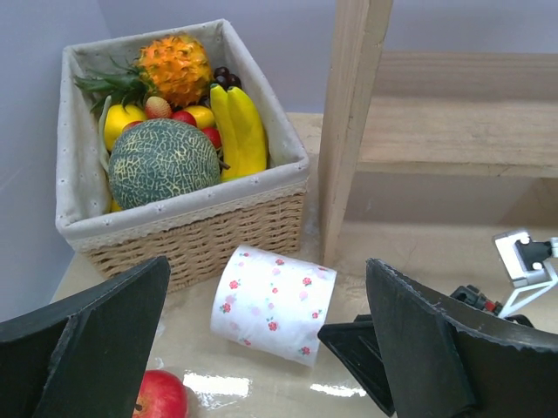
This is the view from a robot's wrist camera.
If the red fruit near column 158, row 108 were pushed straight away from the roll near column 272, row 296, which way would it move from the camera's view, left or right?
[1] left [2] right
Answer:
[1]
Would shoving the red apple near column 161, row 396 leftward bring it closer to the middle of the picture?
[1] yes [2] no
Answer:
[2]
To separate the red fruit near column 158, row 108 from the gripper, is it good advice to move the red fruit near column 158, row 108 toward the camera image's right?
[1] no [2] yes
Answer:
[1]
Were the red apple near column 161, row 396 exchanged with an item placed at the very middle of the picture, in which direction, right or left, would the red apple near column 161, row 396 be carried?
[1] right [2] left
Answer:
[1]
